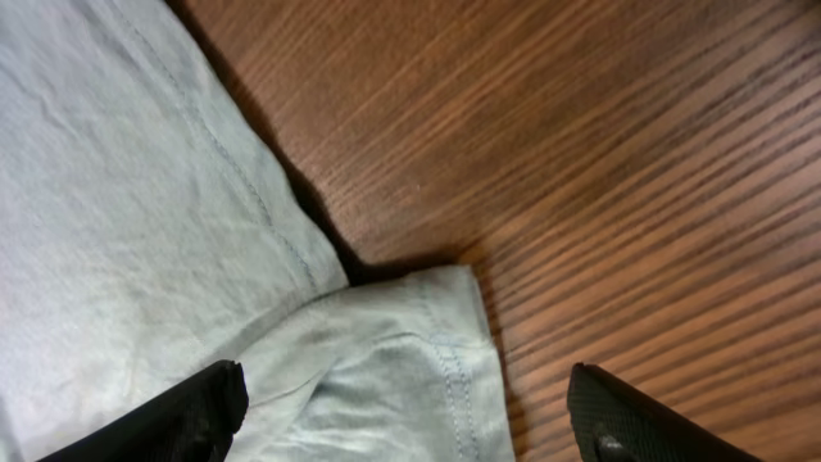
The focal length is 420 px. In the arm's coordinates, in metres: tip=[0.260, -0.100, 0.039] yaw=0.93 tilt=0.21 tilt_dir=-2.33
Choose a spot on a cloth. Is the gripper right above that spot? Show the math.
Cloth: at (172, 273)
Spot straight below the gripper: (436, 280)
Offset right in the image ≈ -0.108 m
Offset up in the image ≈ -0.014 m
Image right, in the arm's axes = (cos(yaw), sin(yaw)) = (cos(0.93), sin(0.93)) = (0.598, 0.802)
Image up, in the arm's axes = (-sin(yaw), cos(yaw)) = (-0.802, 0.598)
Move = offset right · image right + offset up · image up = -0.108 · (0.598, 0.802) + (-0.014) · (-0.802, 0.598) = (-0.053, -0.095) m
Goal = tip + move = (0.260, -0.100) + (-0.053, -0.095) = (0.207, -0.195) m
Distance to move = √((-0.053)² + (-0.095)²) = 0.109 m
Lined up (within 0.02 m)? 0.109 ≥ 0.02, so no
